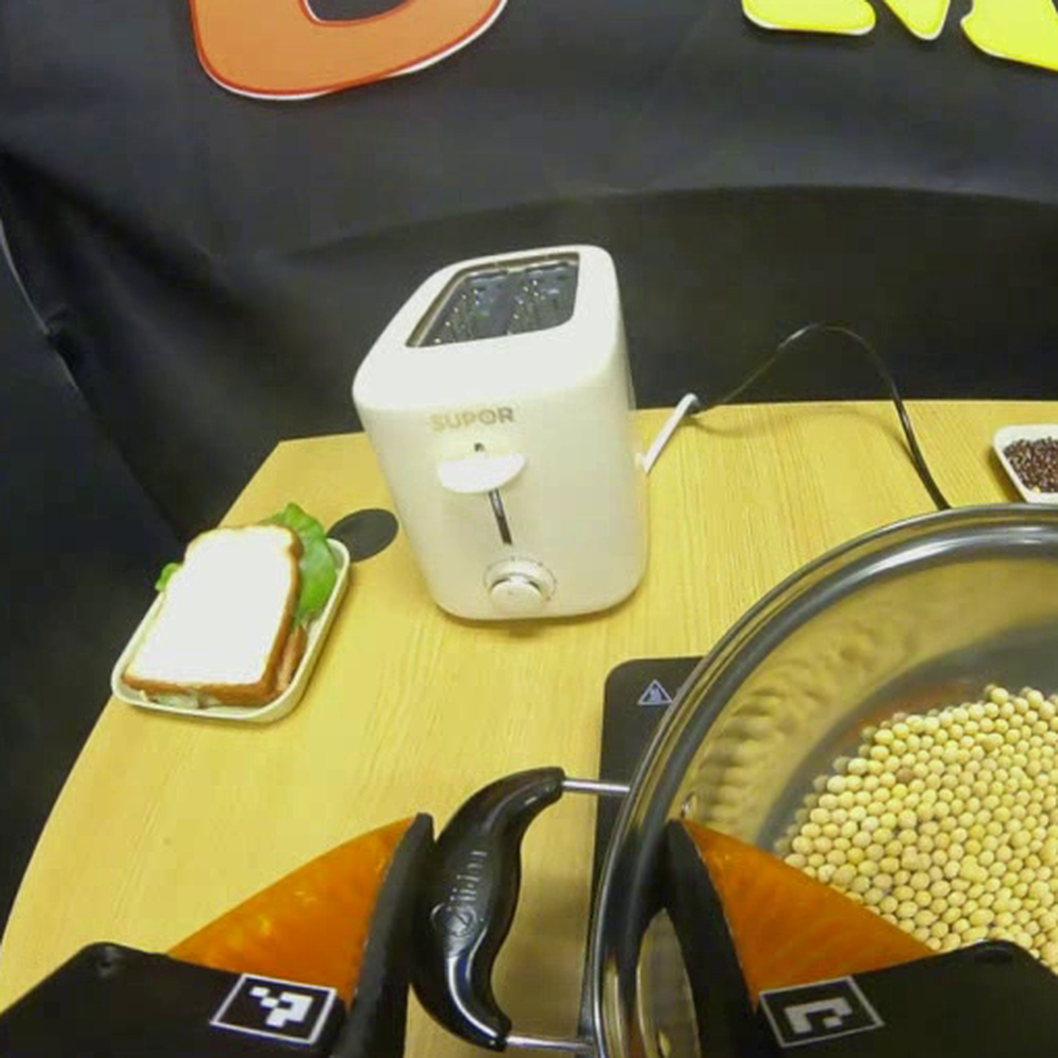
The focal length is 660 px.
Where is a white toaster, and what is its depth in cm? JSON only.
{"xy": [497, 366], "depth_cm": 25.4}
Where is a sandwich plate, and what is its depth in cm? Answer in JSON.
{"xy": [154, 705], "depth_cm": 30.1}
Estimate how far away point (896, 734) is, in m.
0.194
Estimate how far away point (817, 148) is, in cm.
40.3
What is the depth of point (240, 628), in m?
0.313
